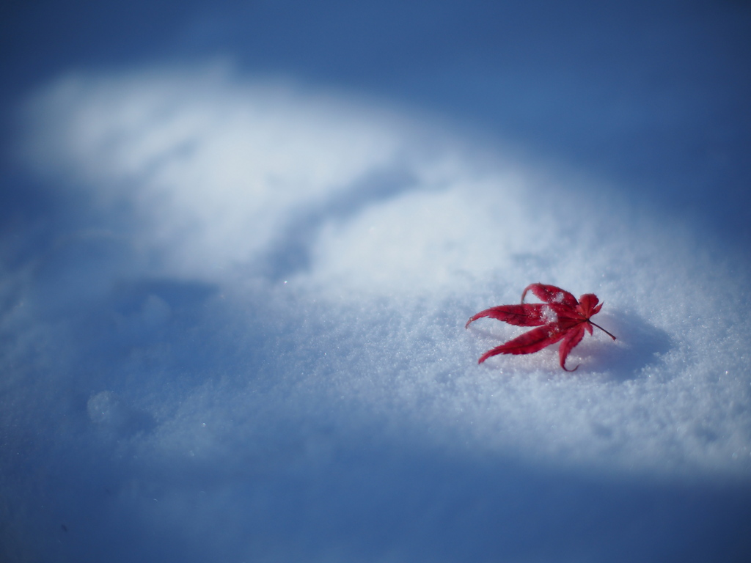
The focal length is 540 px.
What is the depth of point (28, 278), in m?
0.23
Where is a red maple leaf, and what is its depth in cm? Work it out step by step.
Position in the image: (546, 321)
Endpoints: (464, 327), (599, 311)
Span in the image = sqrt((599 - 464)^2 + (327 - 311)^2) = 136 px
Real span: about 4.8 cm
Depth = focal length * real span / span in the image = 540 * 4.8 / 136 = 19.1 cm
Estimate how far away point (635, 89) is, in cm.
25.7
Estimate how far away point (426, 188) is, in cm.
25.4
